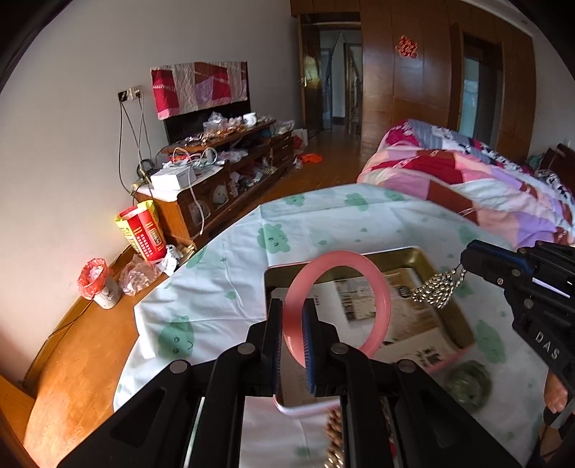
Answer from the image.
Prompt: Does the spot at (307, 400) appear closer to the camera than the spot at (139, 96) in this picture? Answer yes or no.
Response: Yes

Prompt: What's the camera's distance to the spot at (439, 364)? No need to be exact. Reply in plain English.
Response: The spot at (439, 364) has a depth from the camera of 140 mm.

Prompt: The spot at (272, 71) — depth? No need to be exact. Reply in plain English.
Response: The estimated depth of the spot at (272, 71) from the camera is 1863 mm.

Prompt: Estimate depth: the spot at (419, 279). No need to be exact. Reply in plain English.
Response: The spot at (419, 279) has a depth from the camera of 253 mm.

